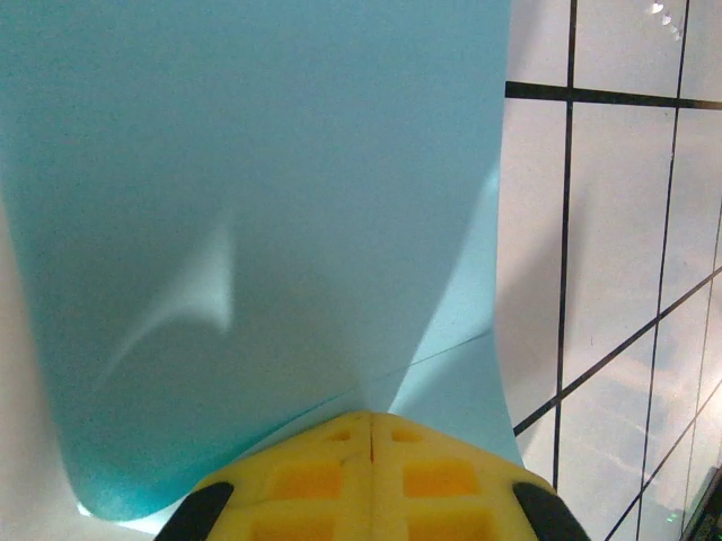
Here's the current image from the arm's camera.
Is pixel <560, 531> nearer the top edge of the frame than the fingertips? No.
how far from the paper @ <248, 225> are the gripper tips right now 51 millimetres.
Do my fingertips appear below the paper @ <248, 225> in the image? Yes.
